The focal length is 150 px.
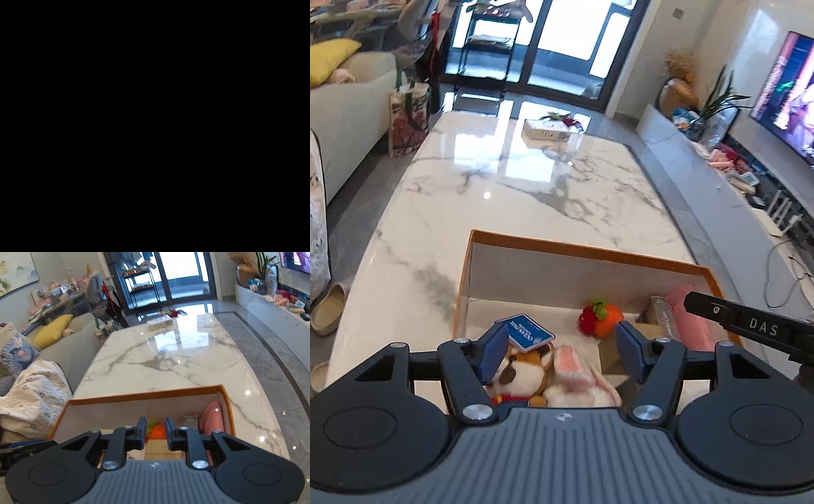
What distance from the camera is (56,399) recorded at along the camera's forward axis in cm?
73.7

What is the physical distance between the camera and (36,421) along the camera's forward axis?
565mm

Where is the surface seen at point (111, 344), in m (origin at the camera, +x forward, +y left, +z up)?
(0.737, 0.216, 0.167)

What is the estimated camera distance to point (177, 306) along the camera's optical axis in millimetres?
2348

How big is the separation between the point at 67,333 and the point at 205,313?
121.3 centimetres

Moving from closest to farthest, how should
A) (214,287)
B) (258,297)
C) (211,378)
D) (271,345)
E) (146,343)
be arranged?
(211,378) < (146,343) < (271,345) < (258,297) < (214,287)

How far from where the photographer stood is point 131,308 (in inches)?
100.00

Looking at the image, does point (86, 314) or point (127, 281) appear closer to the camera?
point (86, 314)

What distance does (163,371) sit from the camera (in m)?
0.470

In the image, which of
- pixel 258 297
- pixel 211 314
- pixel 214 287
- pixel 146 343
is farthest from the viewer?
pixel 214 287

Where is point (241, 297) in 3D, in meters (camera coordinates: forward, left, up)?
(1.792, -1.272, 1.205)

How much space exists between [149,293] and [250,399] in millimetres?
2615

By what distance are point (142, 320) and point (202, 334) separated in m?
1.820

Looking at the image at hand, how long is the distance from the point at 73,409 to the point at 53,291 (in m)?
2.181

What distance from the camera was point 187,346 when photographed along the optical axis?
21.43 inches

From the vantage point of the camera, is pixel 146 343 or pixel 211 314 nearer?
pixel 146 343

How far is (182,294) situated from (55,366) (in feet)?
7.986

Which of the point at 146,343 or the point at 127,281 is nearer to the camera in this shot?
the point at 146,343

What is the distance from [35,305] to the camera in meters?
1.449

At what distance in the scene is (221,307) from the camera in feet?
6.322

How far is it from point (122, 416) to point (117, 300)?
1.947m

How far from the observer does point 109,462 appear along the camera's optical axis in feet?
0.185

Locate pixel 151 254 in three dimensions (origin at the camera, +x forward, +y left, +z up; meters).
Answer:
(2.134, 0.067, 2.252)
